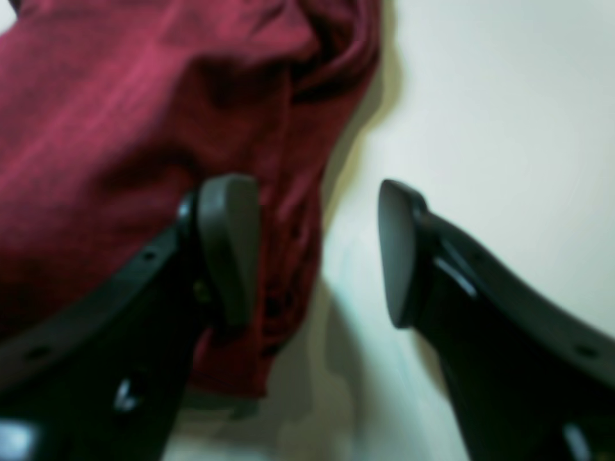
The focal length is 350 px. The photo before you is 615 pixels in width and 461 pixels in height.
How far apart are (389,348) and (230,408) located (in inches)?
2.37

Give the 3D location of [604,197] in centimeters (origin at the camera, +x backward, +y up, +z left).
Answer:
(-12.0, 1.2, -10.5)

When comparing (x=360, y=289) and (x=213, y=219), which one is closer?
(x=213, y=219)

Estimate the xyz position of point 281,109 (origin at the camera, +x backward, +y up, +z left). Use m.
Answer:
(-0.132, 0.045, 0.010)

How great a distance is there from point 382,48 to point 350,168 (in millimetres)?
62

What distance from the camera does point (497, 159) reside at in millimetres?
133

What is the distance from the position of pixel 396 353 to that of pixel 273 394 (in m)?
0.046

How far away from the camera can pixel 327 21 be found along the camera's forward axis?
0.160 m

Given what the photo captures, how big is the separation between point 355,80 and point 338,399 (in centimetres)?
12.9

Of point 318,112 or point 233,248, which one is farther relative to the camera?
point 318,112

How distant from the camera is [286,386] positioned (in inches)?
4.92

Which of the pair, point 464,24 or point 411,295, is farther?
point 464,24

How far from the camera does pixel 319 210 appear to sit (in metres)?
0.138

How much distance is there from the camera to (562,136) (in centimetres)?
13.1

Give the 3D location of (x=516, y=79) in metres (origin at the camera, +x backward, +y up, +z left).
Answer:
(-0.143, 0.063, -0.087)

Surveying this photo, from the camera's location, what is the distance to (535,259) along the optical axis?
11.8cm

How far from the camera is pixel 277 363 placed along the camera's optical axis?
0.128 meters

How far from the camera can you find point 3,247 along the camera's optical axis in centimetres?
11.2

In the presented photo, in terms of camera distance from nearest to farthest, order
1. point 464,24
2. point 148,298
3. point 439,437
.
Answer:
point 148,298, point 439,437, point 464,24

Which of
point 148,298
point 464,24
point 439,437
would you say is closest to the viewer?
point 148,298

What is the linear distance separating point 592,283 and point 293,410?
109mm

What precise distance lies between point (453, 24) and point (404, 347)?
0.143 metres

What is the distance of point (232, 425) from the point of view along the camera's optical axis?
0.407 feet
